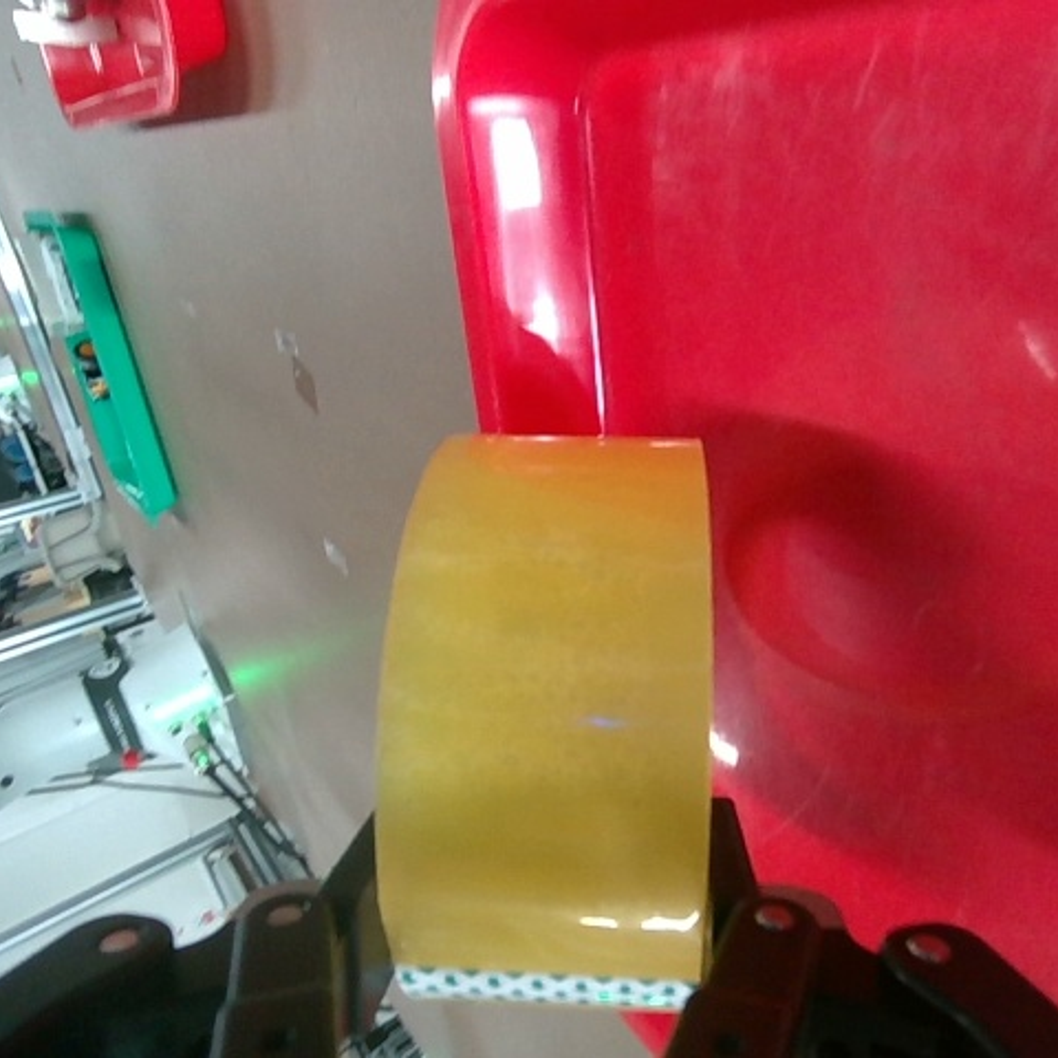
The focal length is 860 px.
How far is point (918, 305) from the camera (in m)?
0.16
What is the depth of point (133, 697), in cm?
108.5
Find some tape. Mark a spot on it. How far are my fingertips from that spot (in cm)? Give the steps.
Where the fingertips would meet: at (562, 843), depth: about 16.4 cm
Tape: at (547, 706), depth: about 11.8 cm
Forward = object depth - fingertip depth = 11.8 - 16.4 = -4.6 cm
Right of the fingertips: about 0.1 cm
Down from the fingertips: about -3.6 cm
Straight-line distance = sqrt(forward^2 + right^2 + down^2) = sqrt((-4.6)^2 + 0.1^2 + (-3.6)^2) = 5.8 cm
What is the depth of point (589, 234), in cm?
22.1
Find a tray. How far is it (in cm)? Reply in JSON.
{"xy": [966, 333], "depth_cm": 15.0}
